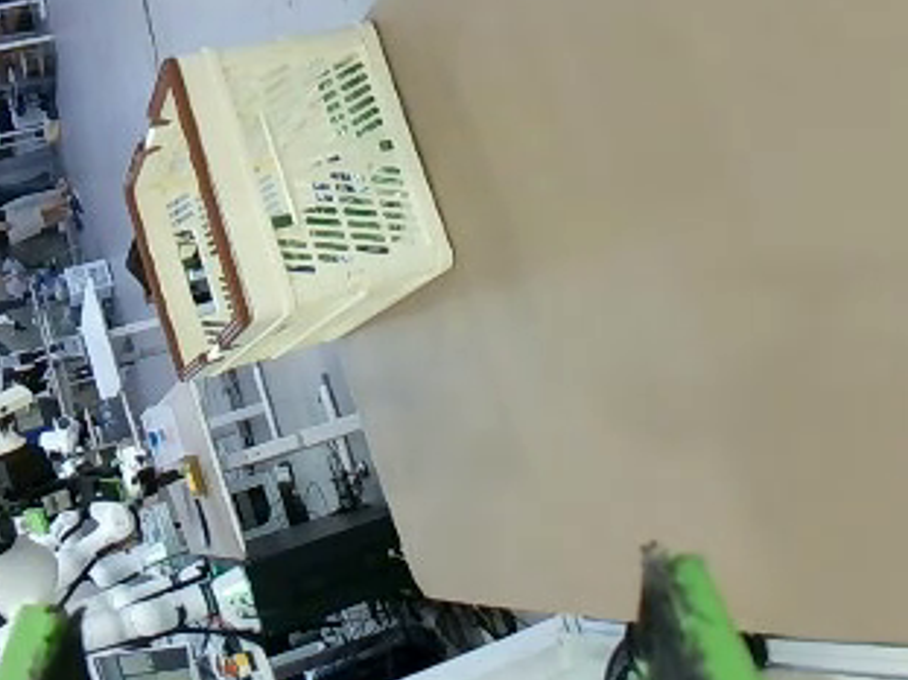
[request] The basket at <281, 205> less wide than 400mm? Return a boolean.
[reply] True
